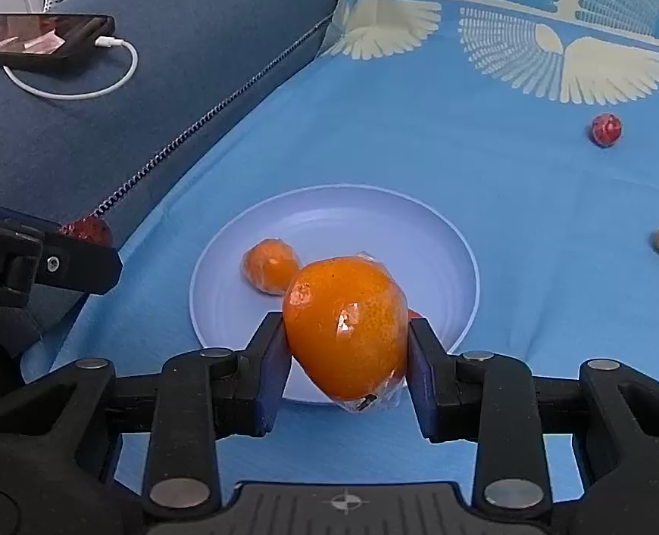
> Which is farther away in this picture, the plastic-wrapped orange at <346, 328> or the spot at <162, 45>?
Of the pair the plastic-wrapped orange at <346, 328> and the spot at <162, 45>, the one farther out is the spot at <162, 45>.
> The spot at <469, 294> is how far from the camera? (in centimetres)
The spot at <469, 294> has a depth from the camera of 36.6 centimeters.
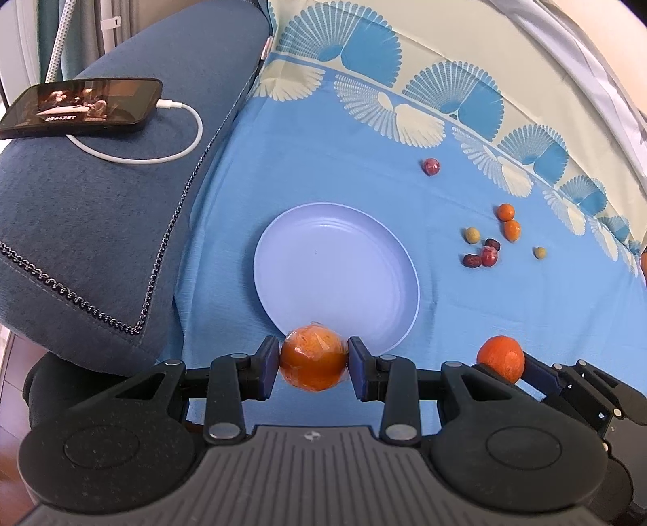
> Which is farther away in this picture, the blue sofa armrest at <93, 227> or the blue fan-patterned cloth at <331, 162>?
Of the pair the blue sofa armrest at <93, 227> and the blue fan-patterned cloth at <331, 162>, the one farther out is the blue fan-patterned cloth.
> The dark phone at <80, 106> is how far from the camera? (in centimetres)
The dark phone at <80, 106> has a depth from the camera of 16.3 centimeters.
